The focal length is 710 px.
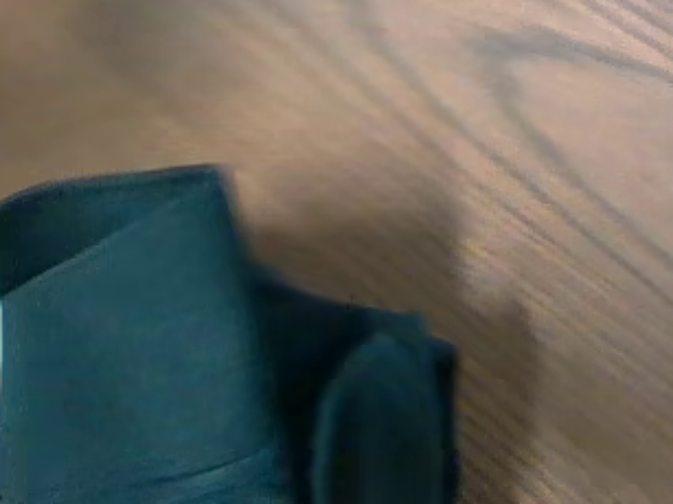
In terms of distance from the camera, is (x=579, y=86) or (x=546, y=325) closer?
(x=546, y=325)

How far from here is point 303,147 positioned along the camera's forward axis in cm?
29.8

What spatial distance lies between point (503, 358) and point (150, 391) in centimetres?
13.8

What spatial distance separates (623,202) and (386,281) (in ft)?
0.316

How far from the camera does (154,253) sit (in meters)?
0.158

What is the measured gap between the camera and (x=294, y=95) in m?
0.310

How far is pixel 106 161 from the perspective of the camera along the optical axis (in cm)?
30.5

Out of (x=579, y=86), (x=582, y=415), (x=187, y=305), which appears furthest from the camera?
(x=579, y=86)

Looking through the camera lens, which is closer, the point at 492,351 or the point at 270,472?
the point at 270,472

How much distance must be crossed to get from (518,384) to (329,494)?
4.22 inches

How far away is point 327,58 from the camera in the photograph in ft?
1.039

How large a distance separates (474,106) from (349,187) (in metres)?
0.063

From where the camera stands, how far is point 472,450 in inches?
9.48

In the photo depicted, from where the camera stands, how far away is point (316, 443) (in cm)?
16.7

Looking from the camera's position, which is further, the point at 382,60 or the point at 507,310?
the point at 382,60

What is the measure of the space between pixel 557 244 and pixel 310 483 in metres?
0.150

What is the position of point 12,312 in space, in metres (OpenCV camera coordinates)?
(-0.080, 0.015, 0.174)

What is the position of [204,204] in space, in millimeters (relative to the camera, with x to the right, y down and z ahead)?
(-28, -10, 154)

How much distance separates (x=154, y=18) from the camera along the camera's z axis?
1.103 feet

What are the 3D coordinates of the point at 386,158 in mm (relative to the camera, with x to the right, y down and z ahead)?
(21, -38, 292)

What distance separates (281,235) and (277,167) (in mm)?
31

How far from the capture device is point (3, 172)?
30.9 cm

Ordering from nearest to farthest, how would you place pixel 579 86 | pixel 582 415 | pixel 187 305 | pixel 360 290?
pixel 187 305 < pixel 582 415 < pixel 360 290 < pixel 579 86
